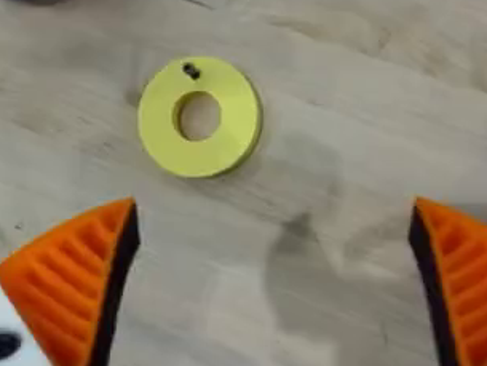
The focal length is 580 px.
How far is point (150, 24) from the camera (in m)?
0.45
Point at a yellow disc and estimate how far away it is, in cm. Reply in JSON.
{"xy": [206, 157], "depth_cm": 42.0}
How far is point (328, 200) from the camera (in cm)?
41.9
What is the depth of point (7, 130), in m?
0.47
